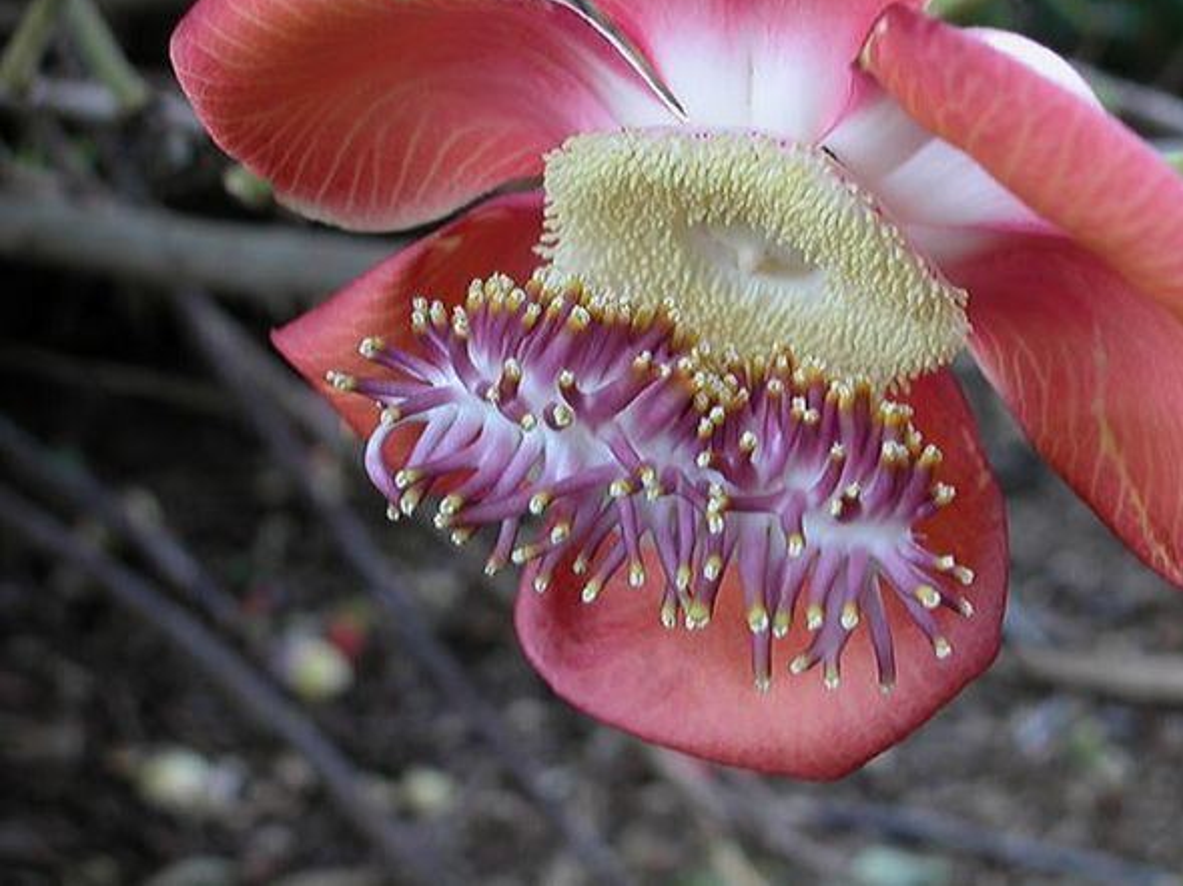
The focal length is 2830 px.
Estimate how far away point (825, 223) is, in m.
0.209
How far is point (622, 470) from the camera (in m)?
0.210
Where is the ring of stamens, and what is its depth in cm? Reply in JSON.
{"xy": [660, 468], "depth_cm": 21.0}
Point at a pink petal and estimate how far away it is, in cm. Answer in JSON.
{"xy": [393, 71], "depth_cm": 21.5}
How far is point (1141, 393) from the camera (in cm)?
20.8
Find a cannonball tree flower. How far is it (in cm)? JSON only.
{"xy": [742, 289], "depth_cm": 21.9}
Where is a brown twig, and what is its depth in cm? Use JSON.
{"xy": [1161, 676], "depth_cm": 56.9}
